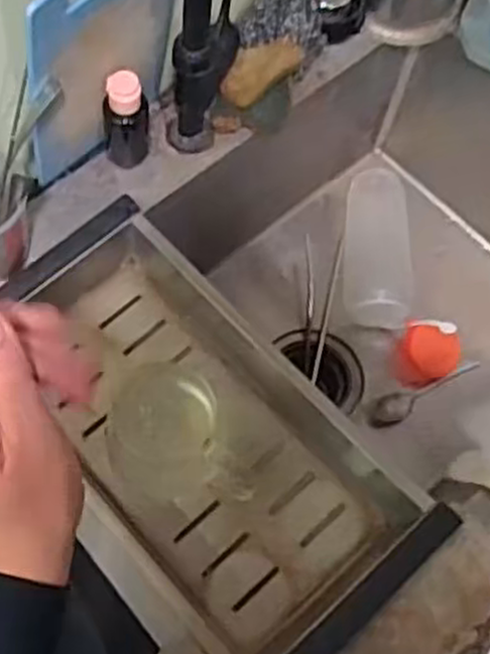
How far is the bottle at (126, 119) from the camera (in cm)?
65.9
